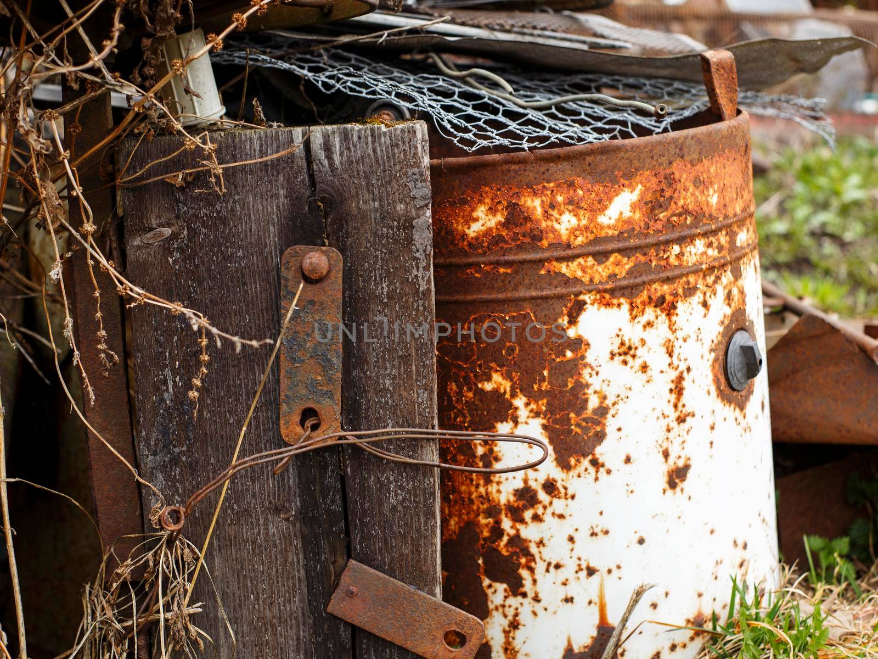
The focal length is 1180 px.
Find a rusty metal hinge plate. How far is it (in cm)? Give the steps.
Pixel: (310, 342)
Endpoints: (296, 442), (314, 247)
Apparent span = sqrt((314 - 296)^2 + (442 - 247)^2) = 196 px
Physical span ≈ 17.1 cm
Distance = focal length * physical span / apparent span = 1180 * 17.1 / 196 = 102.9 cm
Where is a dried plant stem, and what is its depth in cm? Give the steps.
Pixel: (241, 442)
Endpoints: (185, 606), (304, 281)
Apparent span = sqrt((304 - 185)^2 + (606 - 281)^2) = 346 px
Physical span ≈ 30.4 cm
Distance = focal length * physical span / apparent span = 1180 * 30.4 / 346 = 103.7 cm
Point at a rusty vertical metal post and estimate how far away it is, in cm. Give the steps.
Pixel: (99, 332)
Endpoints: (81, 90), (119, 553)
Apparent span = sqrt((119 - 81)^2 + (553 - 90)^2) = 465 px
Physical span ≈ 42.1 cm
Distance = focal length * physical span / apparent span = 1180 * 42.1 / 465 = 106.8 cm
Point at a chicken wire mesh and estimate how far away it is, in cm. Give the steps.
Pixel: (527, 85)
Endpoints: (215, 59), (829, 129)
Apparent span = sqrt((829 - 215)^2 + (129 - 59)^2) = 618 px
Physical span ≈ 65.3 cm
Distance = focal length * physical span / apparent span = 1180 * 65.3 / 618 = 124.7 cm
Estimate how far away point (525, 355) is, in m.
1.09
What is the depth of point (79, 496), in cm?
138.6
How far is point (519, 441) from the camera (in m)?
1.10
